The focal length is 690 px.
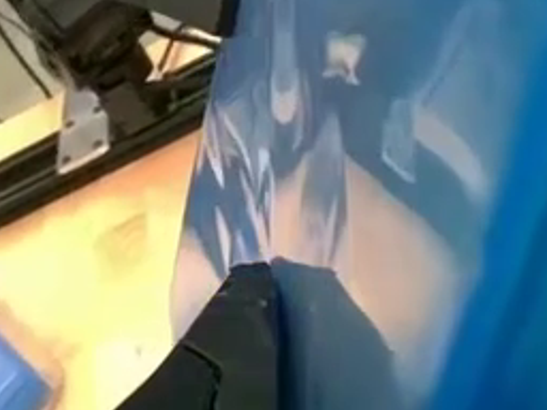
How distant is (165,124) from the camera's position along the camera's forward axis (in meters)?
0.557

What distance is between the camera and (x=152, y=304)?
450 mm

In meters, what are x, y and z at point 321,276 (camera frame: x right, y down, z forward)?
(0.006, 0.009, 0.085)

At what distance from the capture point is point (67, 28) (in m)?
0.490

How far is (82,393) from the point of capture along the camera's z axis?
42.4cm

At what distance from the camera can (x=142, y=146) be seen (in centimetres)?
56.2

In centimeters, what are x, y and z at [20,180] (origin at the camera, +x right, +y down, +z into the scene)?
(-22.7, -2.2, 60.1)

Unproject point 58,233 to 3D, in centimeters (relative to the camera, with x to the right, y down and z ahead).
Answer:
(-17.3, 2.3, 54.4)

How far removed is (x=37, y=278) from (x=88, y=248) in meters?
0.047

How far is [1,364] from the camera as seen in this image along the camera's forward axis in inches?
16.74

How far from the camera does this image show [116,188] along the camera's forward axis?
0.553m

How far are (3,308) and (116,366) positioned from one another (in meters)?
0.138

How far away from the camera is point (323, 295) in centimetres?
8.4

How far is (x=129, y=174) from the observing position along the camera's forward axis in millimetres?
560

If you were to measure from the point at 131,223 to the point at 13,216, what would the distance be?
0.140m
